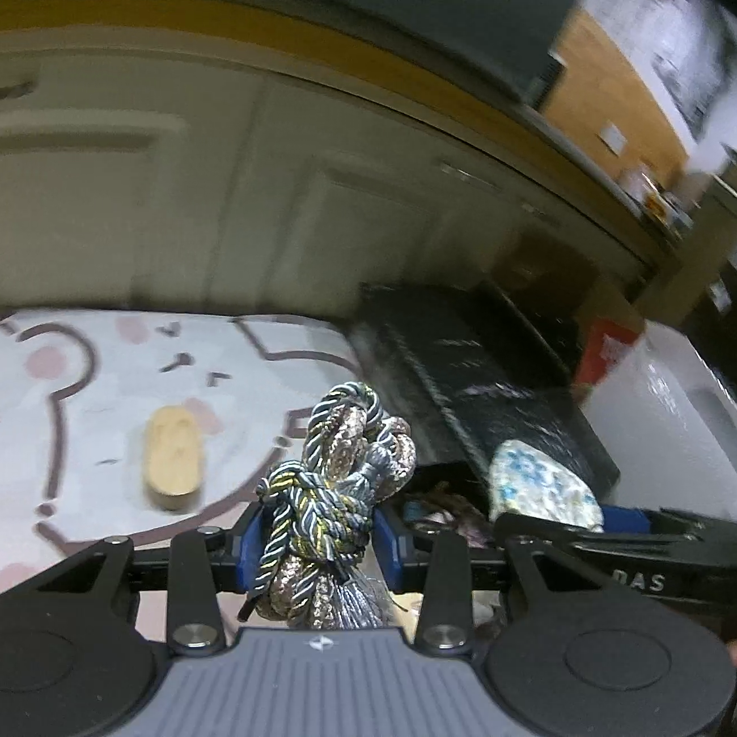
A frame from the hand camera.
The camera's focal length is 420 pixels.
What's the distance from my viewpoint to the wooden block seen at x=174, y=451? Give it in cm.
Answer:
That's 32.7 cm.
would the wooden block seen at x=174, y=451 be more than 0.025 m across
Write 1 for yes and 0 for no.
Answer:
1
